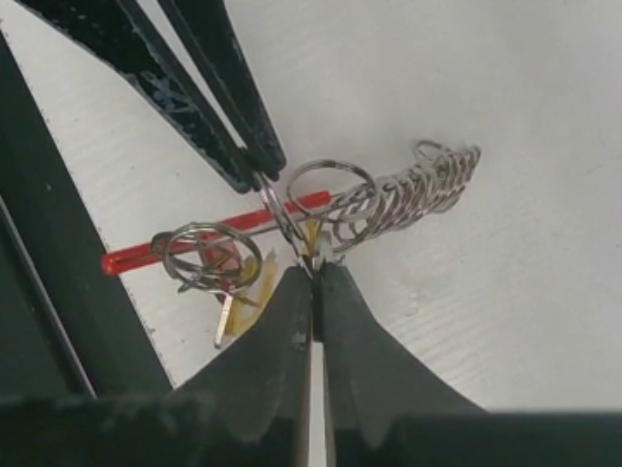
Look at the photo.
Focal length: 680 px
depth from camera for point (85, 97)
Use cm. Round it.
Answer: 29 cm
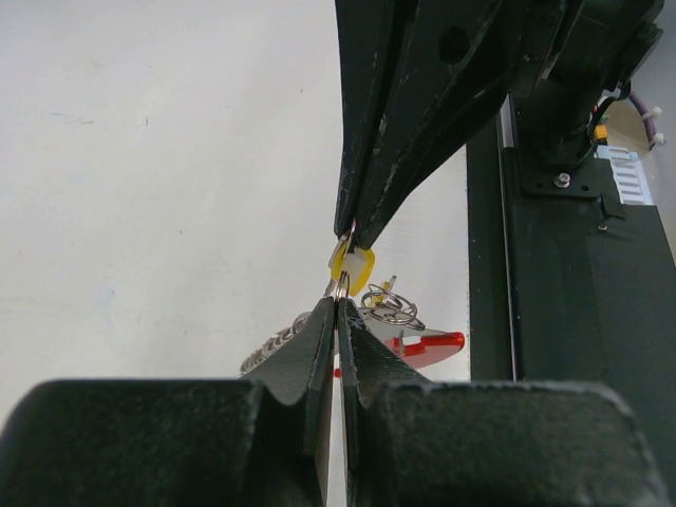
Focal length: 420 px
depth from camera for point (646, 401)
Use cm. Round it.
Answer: 29 cm
